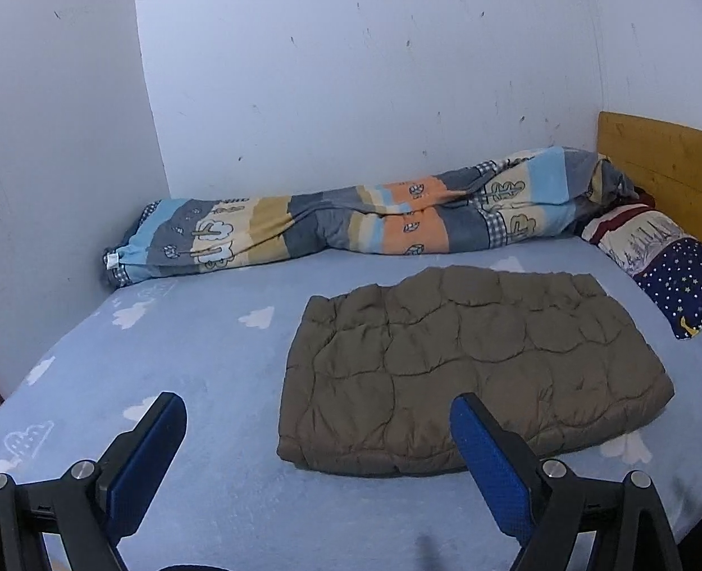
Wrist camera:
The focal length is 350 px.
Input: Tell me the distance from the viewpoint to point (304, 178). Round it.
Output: Approximately 132 centimetres.
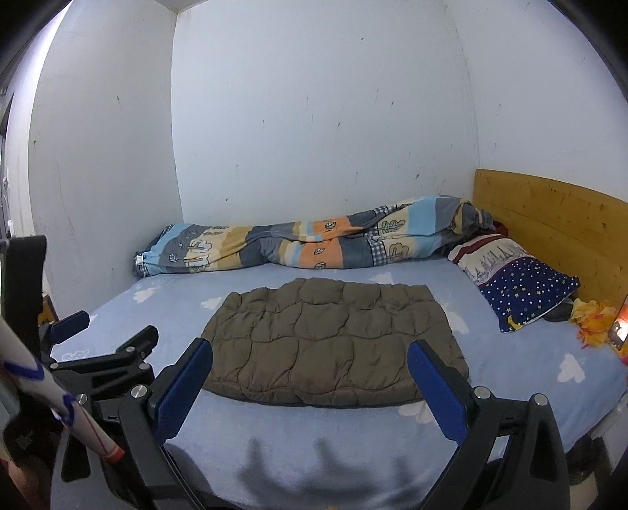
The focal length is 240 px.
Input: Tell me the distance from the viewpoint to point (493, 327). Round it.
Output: Approximately 50 centimetres.
